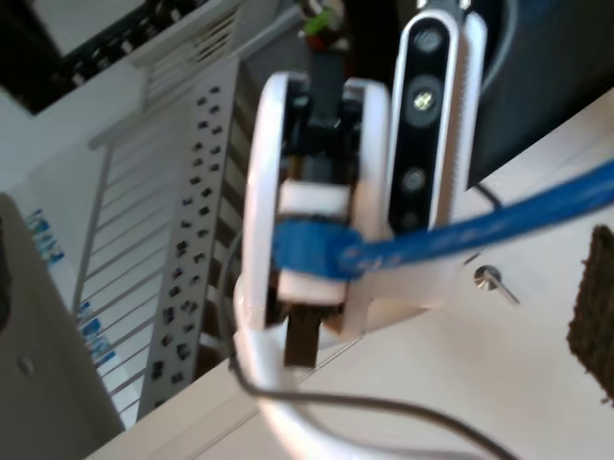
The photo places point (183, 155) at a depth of 426 centimeters.
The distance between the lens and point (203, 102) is 424 centimeters.
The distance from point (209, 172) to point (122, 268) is 92 centimeters.
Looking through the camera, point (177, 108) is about 419 centimeters away.
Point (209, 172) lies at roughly 422 centimeters from the camera.
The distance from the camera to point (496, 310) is 163 centimeters.
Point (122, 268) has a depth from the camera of 384 centimeters.
